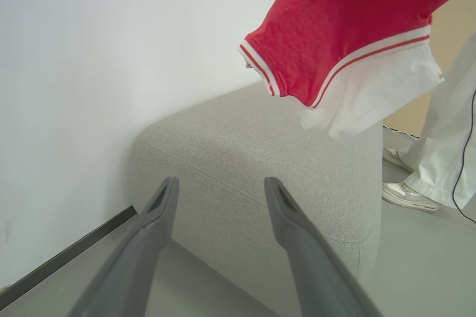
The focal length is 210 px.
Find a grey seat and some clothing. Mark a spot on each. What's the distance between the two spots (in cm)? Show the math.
Grey seat: at (235, 141), depth ≈ 44.5 cm
Clothing: at (432, 156), depth ≈ 74.3 cm
Difference across the image ≈ 73.5 cm
Depth difference = 74.3 - 44.5 = 29.8 cm
Total distance = √(difference across the image² + depth difference²) = √(73.5² + 29.8²) = 79.3 cm
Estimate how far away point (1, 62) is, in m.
0.298
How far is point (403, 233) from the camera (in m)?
0.766
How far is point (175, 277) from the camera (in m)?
0.550
